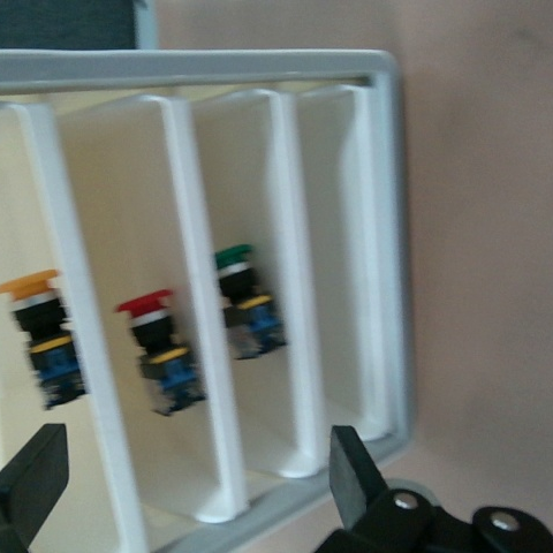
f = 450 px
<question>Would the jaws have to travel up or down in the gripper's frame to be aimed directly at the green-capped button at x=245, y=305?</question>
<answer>up</answer>
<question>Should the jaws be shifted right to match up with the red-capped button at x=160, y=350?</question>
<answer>no</answer>
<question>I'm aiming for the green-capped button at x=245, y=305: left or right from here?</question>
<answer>right</answer>
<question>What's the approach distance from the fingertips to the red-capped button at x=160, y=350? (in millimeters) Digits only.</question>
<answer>123</answer>
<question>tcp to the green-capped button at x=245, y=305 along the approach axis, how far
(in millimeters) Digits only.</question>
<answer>142</answer>
